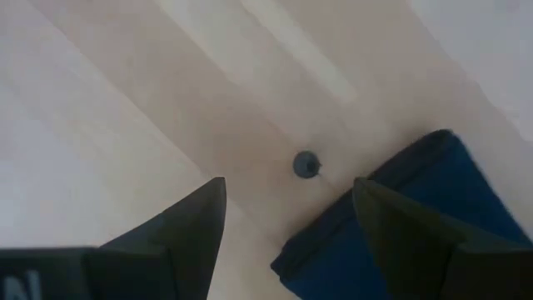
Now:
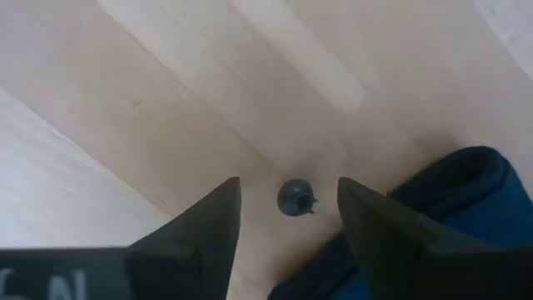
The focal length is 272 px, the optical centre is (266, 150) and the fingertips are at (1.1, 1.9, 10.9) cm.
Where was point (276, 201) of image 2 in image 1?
[291, 166]
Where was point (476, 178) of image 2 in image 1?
[433, 150]
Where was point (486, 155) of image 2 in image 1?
[443, 134]
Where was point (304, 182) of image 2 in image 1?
[312, 153]
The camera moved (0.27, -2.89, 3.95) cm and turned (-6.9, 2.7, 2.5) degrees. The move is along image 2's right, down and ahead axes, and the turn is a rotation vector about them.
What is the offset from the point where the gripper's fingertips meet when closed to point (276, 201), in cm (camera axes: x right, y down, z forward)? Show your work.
Match in image 1: (291, 166)
Lens distortion: small
Corrected for the turn = (291, 166) rotated by (6.9, -2.7, -2.5) degrees = (278, 132)
Shift in y = 132 − 201 = -69 px
Pixels from centre = 132 − 150 = -18 px
Depth = (focal length × move down − pixels from centre × move ahead) / shift = (272 × (-2.89) − (-18) × 3.95) / (-69) = (-786.08 − (-71.1)) / (-69) = -714.98 / (-69) = 10.4 cm
Right of the camera = (x − centre x) × depth / focal length = (276 − 266) × 10.4 / 272 = 0.4 cm
Down from the camera = (y − centre y) × depth / focal length = (201 − 150) × 10.4 / 272 = 1.9 cm
From the fingertips = (right, down, depth) − fingertips = (0.4, 1.9, 10.4) − (1.1, 1.9, 10.9) = (-0.7, 0.0, -0.5) cm
Between the fingers? yes
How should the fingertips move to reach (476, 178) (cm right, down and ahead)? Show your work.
Match in image 1: (433, 150)
Lens distortion: small
Corrected for the turn = (433, 150) rotated by (6.9, -2.7, -2.5) degrees = (416, 111)
Shift in y = 111 − 178 = -67 px
Pixels from centre = 111 − 150 = -39 px
Depth = (focal length × move down − pixels from centre × move ahead) / shift = (272 × (-2.89) − (-39) × 3.95) / (-67) = (-786.08 − (-154.05)) / (-67) = -632.03 / (-67) = 9.4 cm
Right of the camera = (x − centre x) × depth / focal length = (476 − 266) × 9.4 / 272 = 7.3 cm
Down from the camera = (y − centre y) × depth / focal length = (178 − 150) × 9.4 / 272 = 1.0 cm
From the fingertips = (right, down, depth) − fingertips = (7.3, 1.0, 9.4) − (1.1, 1.9, 10.9) = (6.2, -0.9, -1.5) cm
Between the fingers? no
